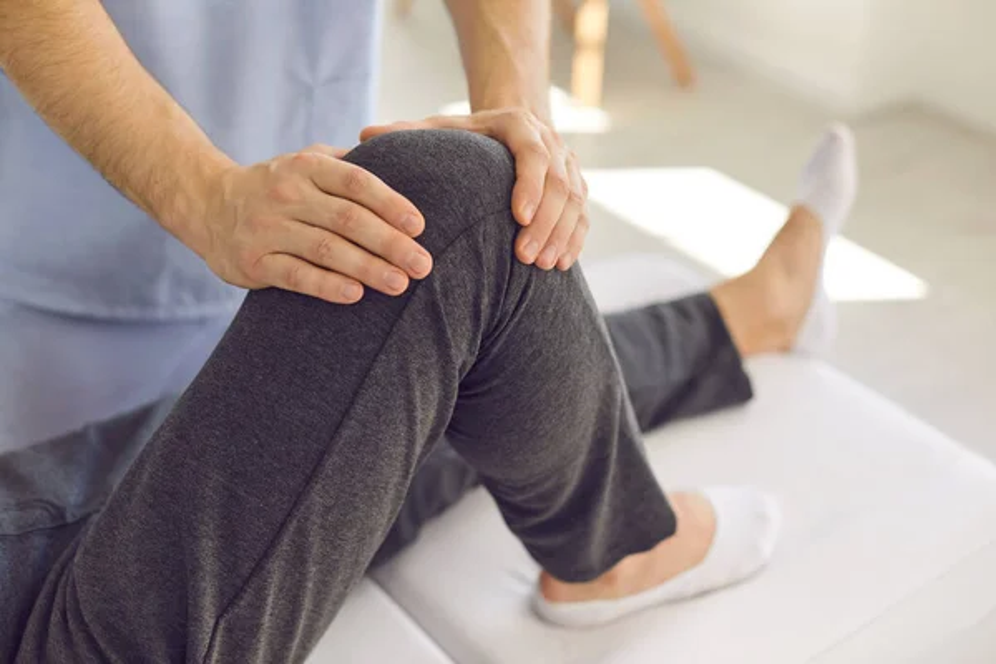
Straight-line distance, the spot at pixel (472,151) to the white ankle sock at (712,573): 0.5 m.
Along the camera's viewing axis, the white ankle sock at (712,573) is 1.7 m out.
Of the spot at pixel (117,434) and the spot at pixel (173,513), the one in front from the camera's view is the spot at pixel (173,513).
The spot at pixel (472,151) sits 1.4 m from the camera.
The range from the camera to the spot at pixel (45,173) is 1.7 m.
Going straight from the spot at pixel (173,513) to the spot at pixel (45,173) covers 0.4 m.
